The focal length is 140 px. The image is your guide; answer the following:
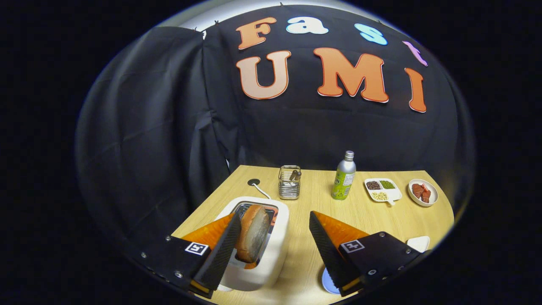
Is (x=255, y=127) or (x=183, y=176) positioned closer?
(x=183, y=176)

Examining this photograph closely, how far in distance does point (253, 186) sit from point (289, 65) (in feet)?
2.178

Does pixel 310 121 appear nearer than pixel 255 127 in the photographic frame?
Yes

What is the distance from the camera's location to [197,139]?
67.5 cm

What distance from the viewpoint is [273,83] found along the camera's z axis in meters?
0.596

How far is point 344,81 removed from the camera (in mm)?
475

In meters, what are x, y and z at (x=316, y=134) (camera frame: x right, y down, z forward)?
(0.205, -0.132, 0.657)

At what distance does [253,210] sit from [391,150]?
762 mm

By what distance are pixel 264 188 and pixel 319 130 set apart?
0.406 metres

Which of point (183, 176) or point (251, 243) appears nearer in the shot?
point (251, 243)

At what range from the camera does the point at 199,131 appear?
682mm

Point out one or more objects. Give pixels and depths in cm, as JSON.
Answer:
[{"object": "worktop", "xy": [372, 212], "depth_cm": 34.7}, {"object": "toaster", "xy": [271, 254], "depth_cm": 13.3}]

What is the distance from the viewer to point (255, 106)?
27.40 inches

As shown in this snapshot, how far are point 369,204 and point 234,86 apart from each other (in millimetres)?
920

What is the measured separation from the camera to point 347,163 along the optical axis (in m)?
0.376

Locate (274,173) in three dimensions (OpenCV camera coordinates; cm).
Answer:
(-0.4, 8.2, 64.8)

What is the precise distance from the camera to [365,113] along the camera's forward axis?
0.521m

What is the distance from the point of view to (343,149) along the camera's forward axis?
0.641m
